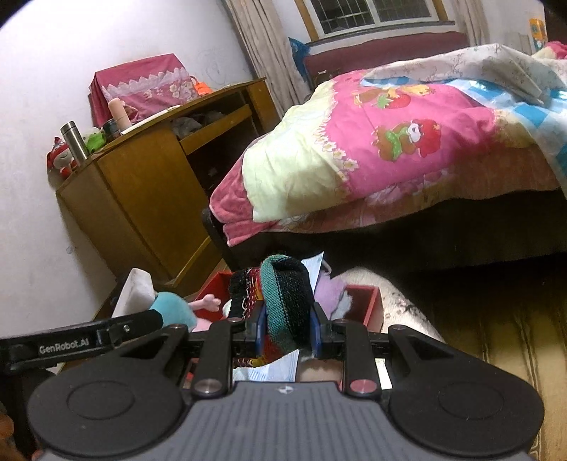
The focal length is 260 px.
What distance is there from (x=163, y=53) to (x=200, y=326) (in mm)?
1851

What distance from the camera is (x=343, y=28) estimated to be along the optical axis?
6.771 ft

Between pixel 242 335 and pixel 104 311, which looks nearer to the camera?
pixel 242 335

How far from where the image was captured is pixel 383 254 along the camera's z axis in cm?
46.5

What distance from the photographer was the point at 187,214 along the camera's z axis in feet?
3.041

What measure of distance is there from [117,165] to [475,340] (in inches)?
41.92

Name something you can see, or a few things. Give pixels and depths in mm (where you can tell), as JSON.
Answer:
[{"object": "pale fluffy rug", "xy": [400, 301], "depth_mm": 343}, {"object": "red box", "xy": [365, 301]}, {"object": "foam block", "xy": [136, 290], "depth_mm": 180}, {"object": "striped knitted cloth", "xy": [287, 294], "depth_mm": 124}, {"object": "snail", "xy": [174, 308], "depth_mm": 323}]

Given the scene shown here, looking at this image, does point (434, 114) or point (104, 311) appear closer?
point (434, 114)

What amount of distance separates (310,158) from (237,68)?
242.2 cm

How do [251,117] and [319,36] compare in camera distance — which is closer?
[251,117]

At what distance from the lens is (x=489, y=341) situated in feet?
1.434

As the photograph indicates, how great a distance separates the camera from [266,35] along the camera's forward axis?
1979 millimetres

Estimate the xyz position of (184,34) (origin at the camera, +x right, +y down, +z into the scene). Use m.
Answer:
(-0.791, -1.651, 1.449)

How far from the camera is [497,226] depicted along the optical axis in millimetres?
359

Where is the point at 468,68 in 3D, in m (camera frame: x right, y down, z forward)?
(0.347, -0.337, 0.322)

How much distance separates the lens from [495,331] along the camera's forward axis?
44.7 centimetres

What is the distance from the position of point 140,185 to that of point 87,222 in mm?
341

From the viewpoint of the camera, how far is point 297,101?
2.359 m
